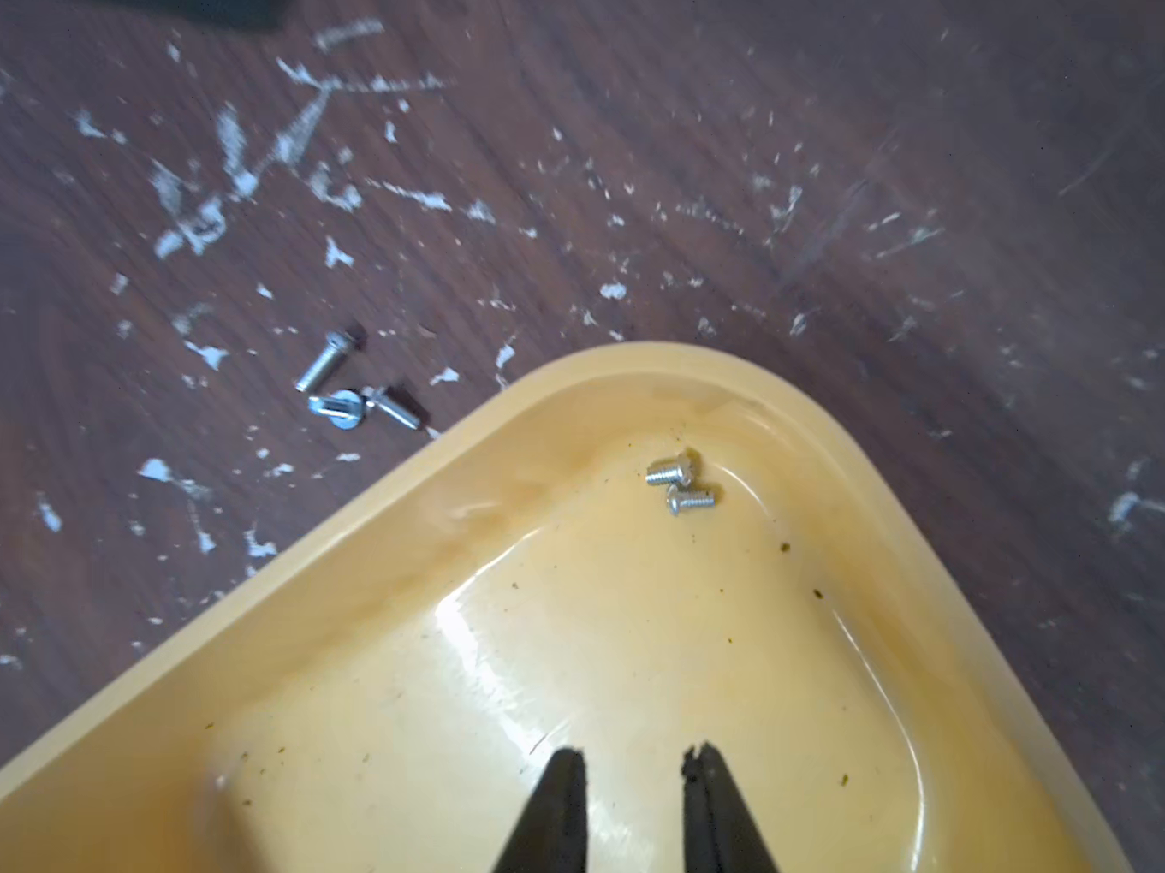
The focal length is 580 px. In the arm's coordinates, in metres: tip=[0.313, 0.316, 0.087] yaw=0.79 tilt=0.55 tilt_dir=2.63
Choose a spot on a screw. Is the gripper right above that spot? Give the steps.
Screw: pixel (337, 341)
Going straight down, the gripper lands at: (668, 667)
Offset right in the picture ≈ -0.106 m
Offset up in the picture ≈ 0.092 m
Picture right, in the arm's axes = (cos(yaw), sin(yaw)) = (cos(0.79), sin(0.79)) = (0.704, 0.710)
Picture up, in the arm's axes = (-sin(yaw), cos(yaw)) = (-0.710, 0.704)
Move = offset right × picture right + offset up × picture up = -0.106 × (0.704, 0.710) + 0.092 × (-0.710, 0.704) = (-0.140, -0.010) m
New position = tip + move = (0.313, 0.316) + (-0.140, -0.010) = (0.173, 0.306) m
Distance to move = √((-0.140)² + (-0.010)²) = 0.140 m
Lined up (within 0.02 m)? 0.140 ≥ 0.02, so no
